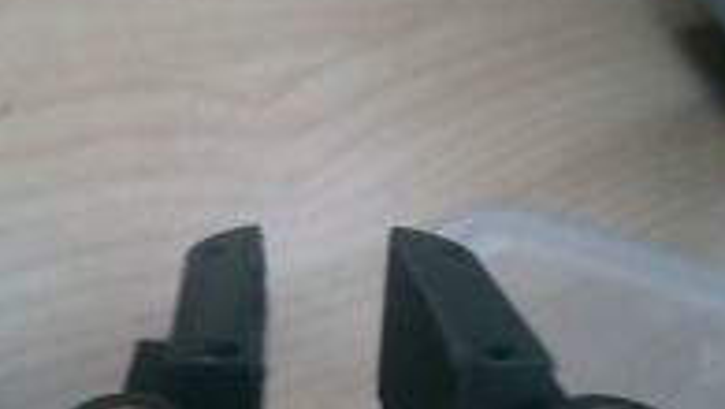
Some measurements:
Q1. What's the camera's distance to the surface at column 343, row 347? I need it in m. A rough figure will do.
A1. 0.19 meters

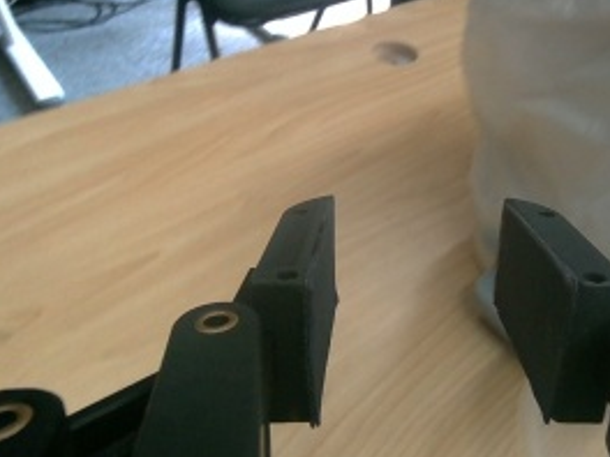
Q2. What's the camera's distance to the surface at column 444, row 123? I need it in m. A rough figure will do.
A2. 0.44 meters

